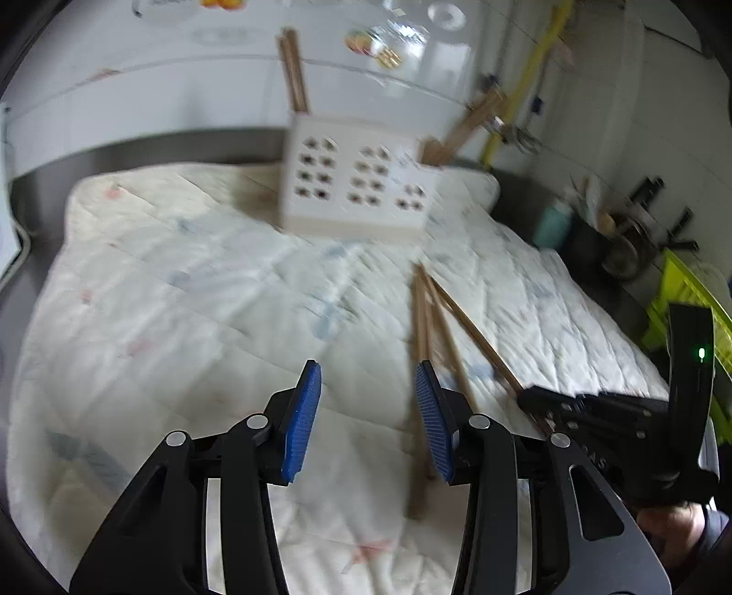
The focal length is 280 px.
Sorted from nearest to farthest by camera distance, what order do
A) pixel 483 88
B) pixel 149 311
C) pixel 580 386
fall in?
pixel 149 311 → pixel 580 386 → pixel 483 88

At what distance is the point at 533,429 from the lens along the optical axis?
17.5 centimetres

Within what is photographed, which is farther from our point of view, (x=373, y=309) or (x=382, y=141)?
(x=382, y=141)

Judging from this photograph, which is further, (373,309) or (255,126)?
(255,126)

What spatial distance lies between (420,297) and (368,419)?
5.59 inches

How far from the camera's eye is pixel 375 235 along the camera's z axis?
13.76 inches

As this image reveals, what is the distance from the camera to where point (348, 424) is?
0.157 meters

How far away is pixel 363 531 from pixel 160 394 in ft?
0.467

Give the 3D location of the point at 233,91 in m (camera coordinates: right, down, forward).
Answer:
(-0.184, -0.277, 0.275)

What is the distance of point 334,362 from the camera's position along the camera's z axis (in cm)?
19.2

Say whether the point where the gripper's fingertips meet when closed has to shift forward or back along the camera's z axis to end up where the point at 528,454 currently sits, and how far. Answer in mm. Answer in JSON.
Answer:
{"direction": "back", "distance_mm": 71}

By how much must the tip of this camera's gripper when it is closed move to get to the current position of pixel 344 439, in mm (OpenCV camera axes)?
(-14, 48, 18)

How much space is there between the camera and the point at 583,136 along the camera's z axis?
1.470 ft

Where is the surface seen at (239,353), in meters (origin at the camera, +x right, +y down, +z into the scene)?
(-0.089, 0.039, 0.176)

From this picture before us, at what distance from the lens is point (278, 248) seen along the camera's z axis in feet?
0.950

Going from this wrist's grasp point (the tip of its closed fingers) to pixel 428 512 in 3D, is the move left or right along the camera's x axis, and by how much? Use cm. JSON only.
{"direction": "right", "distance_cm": 3.3}

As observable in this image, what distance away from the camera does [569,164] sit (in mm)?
507

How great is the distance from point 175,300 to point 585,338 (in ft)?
1.508

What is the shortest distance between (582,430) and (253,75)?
49.8cm

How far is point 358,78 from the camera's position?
0.333 meters

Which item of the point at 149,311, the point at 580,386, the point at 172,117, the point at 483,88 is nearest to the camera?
the point at 149,311

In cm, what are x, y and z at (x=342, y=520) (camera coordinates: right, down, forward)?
(-1.3, 11.4, 11.0)

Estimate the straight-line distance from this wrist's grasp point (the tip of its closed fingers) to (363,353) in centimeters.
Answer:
7.4

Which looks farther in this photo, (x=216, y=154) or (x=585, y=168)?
(x=585, y=168)

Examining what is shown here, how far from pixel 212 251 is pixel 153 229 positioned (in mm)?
108

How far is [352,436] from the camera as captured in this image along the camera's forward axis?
15.1 cm

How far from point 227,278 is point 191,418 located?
13.8cm
